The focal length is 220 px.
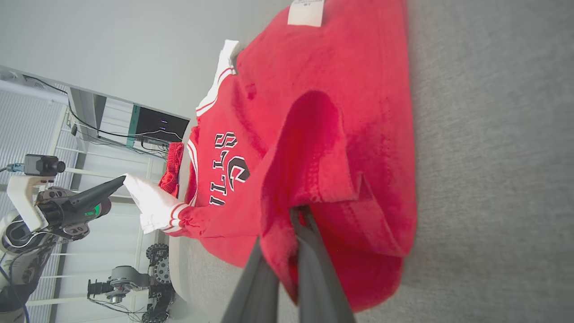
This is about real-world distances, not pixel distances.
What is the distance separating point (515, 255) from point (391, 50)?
0.12 meters

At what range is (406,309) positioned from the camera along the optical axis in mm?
109

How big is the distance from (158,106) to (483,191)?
1.17m

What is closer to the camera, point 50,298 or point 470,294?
point 470,294

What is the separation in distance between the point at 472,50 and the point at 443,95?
0.03 meters

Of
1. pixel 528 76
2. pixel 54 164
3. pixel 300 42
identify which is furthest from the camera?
pixel 54 164

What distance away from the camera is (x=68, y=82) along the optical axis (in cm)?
82.9

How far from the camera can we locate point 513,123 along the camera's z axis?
0.09 metres

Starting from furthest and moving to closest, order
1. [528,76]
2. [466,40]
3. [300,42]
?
[300,42] → [466,40] → [528,76]

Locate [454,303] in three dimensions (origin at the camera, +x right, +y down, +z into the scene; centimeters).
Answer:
(7.4, 5.5, 9.4)

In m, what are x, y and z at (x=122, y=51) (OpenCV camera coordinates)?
(-0.545, -0.422, 0.708)

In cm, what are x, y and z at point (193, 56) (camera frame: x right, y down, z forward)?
(-31.4, -41.1, 72.9)

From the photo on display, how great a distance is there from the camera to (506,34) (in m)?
0.10

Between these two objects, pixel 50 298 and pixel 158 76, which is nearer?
pixel 158 76

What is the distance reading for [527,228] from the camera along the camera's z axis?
79 millimetres

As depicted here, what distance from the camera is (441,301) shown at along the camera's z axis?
98 millimetres

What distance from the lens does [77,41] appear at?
0.66m

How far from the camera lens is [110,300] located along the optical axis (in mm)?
1932

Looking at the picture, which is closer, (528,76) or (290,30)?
(528,76)

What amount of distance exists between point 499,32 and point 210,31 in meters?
0.73

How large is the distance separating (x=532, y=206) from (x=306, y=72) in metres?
0.15

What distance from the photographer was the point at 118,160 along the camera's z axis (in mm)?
2082

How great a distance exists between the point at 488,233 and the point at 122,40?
947mm
